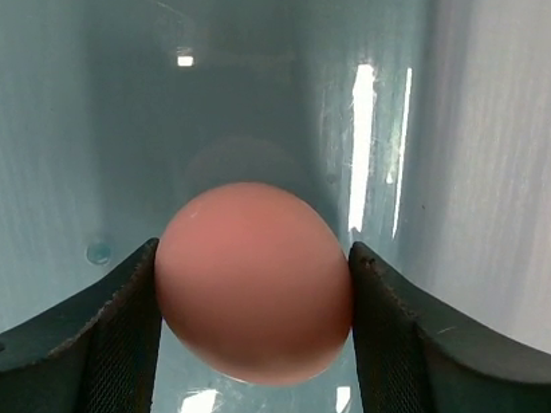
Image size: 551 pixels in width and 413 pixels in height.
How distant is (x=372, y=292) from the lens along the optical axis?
0.402 ft

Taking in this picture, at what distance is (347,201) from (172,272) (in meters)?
0.06

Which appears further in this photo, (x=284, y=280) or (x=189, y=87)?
(x=189, y=87)

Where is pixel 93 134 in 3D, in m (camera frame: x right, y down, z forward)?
(-0.052, -0.020, 0.148)

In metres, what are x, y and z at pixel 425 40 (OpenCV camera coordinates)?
(0.041, -0.045, 0.146)

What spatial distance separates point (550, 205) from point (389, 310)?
87 mm

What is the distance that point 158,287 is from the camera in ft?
0.43

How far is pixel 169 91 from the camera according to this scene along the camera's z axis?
0.15 meters

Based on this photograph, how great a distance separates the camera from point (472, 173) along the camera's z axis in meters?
0.16

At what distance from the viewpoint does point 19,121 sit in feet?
0.48

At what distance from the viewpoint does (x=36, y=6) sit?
0.447 feet

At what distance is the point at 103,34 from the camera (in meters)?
0.14

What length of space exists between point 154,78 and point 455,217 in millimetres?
99

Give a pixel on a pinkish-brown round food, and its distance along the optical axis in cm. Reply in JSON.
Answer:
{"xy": [252, 302], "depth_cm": 12.4}

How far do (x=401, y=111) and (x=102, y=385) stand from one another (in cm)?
10.9

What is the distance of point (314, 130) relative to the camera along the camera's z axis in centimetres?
15.2

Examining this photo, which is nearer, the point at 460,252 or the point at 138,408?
the point at 138,408
